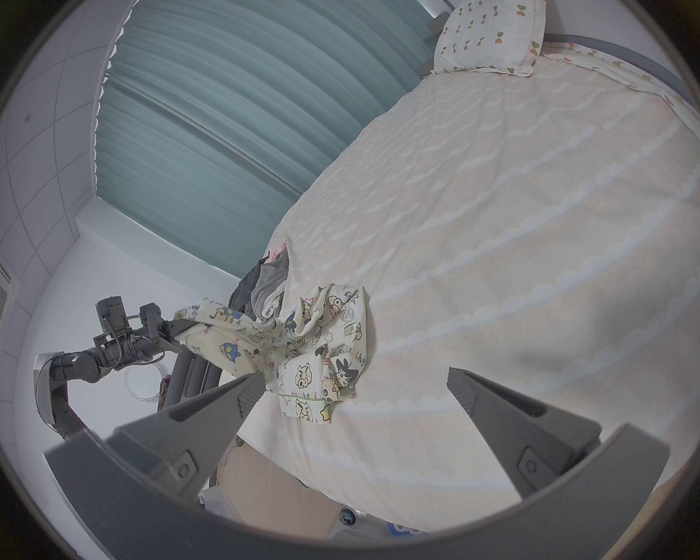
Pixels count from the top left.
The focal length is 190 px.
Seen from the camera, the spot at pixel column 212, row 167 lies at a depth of 1.357 meters.
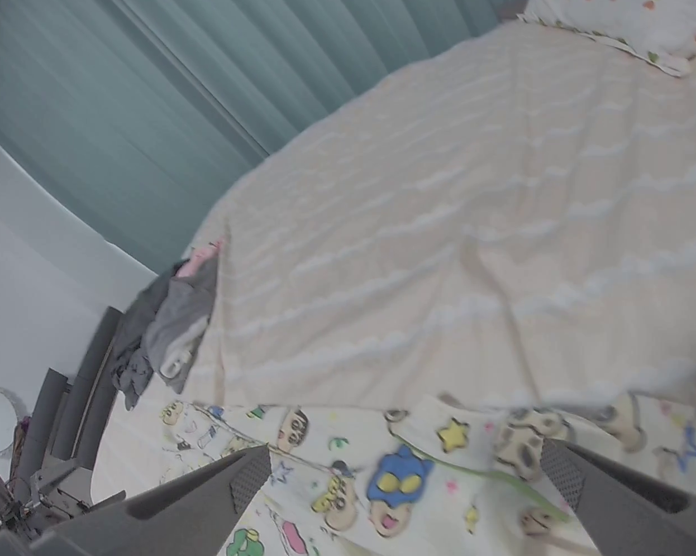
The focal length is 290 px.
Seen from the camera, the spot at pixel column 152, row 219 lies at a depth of 1.970 meters.
